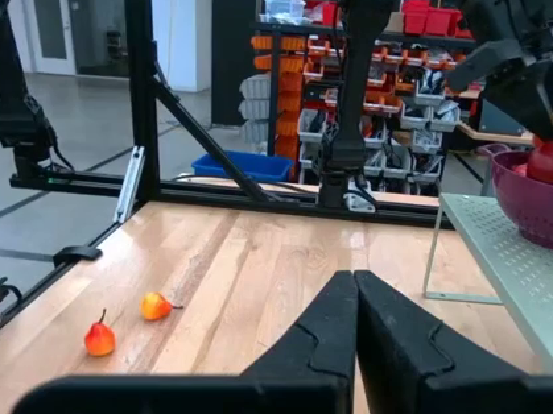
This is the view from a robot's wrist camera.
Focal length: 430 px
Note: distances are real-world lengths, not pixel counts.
how far the spot at pixel [440, 285] from the spot at pixel [465, 183]

3.08 metres

how far the spot at pixel [186, 53] from the spot at pixel [449, 185]

3.59 metres

how far the spot at pixel [106, 288] from the spot at pixel [11, 87]

0.47 metres

What's the extra depth of the spot at pixel [465, 183] beyond the spot at pixel [106, 288]?

2.81 metres

Give the depth of the spot at pixel [449, 185] relative to the camera.

3.33 metres

